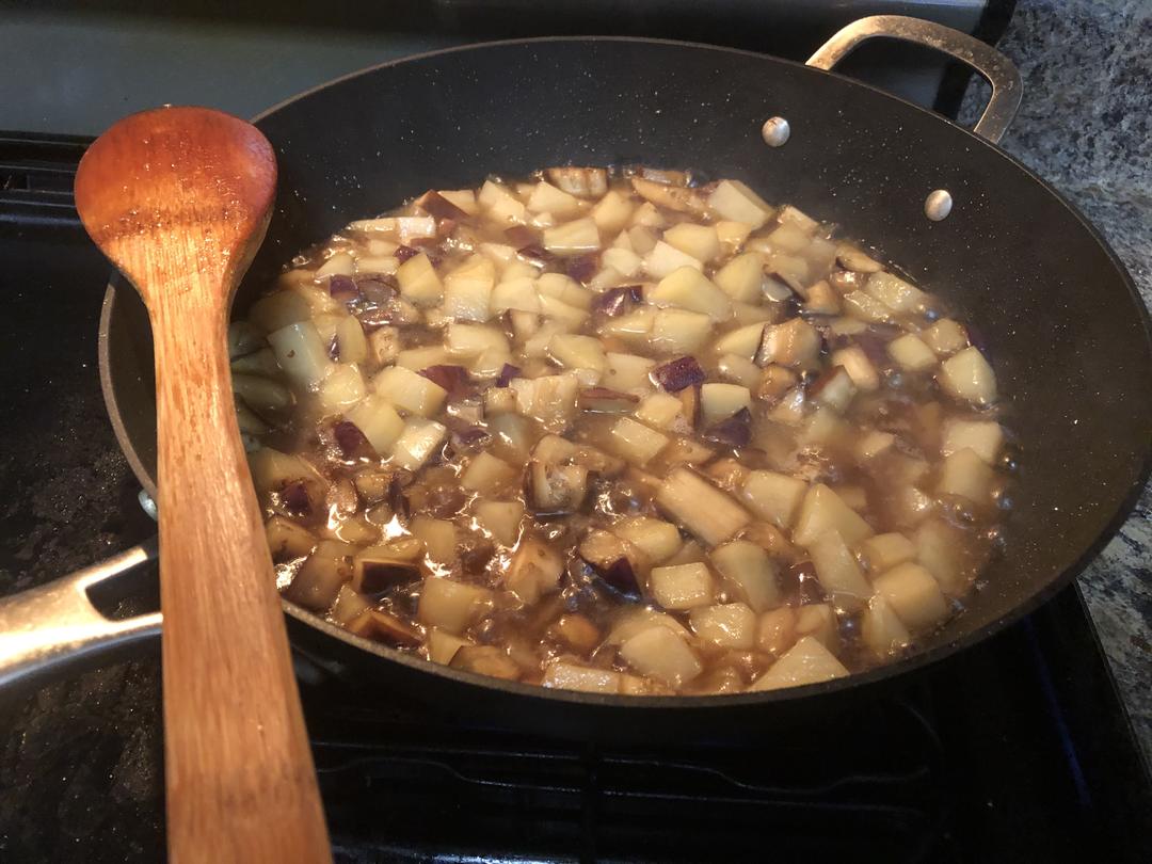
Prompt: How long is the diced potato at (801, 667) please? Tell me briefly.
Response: 2.8 centimeters.

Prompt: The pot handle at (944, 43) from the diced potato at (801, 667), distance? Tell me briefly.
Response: Approximately 23.8 centimeters.

